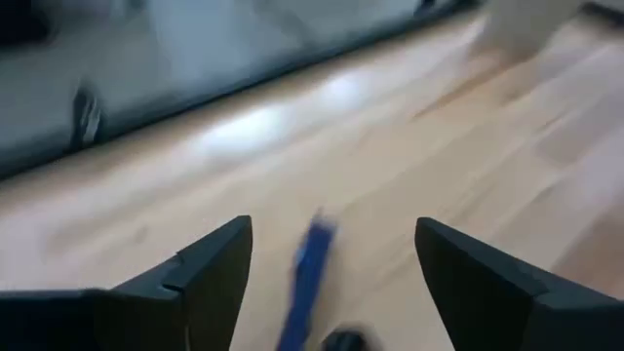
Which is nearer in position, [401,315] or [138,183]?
[401,315]

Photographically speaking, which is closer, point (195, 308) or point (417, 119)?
point (195, 308)

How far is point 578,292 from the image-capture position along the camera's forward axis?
6.1 cm

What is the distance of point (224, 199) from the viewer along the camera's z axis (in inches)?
10.91

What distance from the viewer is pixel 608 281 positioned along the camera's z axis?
24.0cm

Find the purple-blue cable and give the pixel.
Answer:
(311,273)

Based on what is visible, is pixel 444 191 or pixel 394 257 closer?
pixel 394 257

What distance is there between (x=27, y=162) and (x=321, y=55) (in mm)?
342

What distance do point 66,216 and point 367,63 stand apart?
14.55 inches

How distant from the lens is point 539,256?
0.824 ft

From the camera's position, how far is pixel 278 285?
0.757ft

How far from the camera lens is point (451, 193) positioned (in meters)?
0.289

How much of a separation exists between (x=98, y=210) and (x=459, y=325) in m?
0.287

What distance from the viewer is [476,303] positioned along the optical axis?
2.94 inches

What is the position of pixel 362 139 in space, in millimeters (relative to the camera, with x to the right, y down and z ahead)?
(50, -40, 330)

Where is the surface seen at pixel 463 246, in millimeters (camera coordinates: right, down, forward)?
(39, 18, 82)

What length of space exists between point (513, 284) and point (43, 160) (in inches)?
13.90

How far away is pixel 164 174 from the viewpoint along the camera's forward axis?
29.2 cm
